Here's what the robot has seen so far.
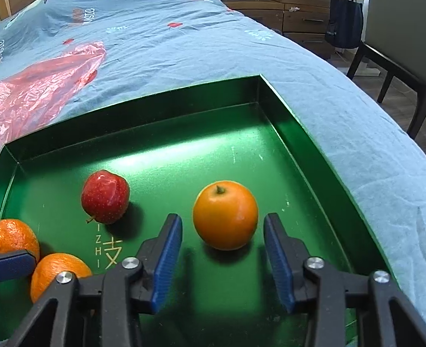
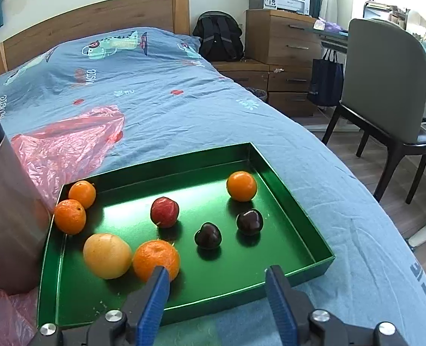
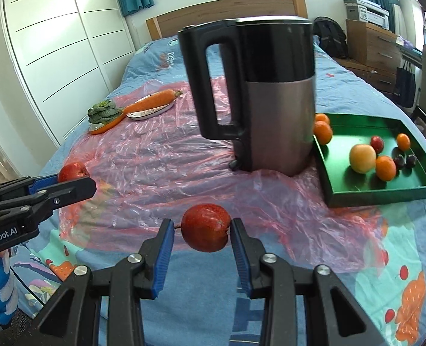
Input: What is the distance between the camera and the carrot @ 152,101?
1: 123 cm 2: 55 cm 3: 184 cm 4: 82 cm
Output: 2
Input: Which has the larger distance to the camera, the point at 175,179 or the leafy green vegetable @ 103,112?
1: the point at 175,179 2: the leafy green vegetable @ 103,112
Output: 2
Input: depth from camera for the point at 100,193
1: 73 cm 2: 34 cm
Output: 2
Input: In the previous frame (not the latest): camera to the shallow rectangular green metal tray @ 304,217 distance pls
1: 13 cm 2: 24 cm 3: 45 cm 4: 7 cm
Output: 2
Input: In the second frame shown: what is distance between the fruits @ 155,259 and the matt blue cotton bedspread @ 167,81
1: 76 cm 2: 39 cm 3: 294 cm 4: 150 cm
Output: 1
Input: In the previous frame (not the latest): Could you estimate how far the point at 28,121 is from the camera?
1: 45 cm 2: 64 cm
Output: 2
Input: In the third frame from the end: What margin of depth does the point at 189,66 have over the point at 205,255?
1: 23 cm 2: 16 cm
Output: 2
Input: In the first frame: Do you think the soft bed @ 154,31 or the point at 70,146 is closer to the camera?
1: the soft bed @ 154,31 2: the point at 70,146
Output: 2
